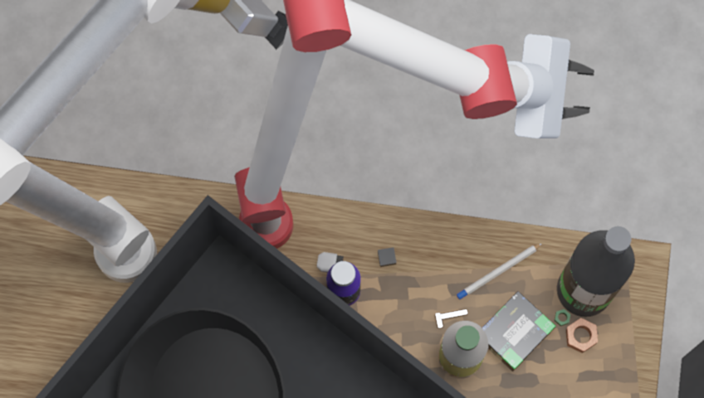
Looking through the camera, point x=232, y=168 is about 10.6ft away.
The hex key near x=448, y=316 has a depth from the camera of 7.3ft.
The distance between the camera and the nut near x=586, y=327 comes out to 7.3ft.
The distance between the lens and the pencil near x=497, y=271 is 7.4ft.
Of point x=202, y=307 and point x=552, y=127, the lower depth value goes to point x=552, y=127.
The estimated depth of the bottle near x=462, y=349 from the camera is 6.8ft.
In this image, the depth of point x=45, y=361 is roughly 7.3ft.
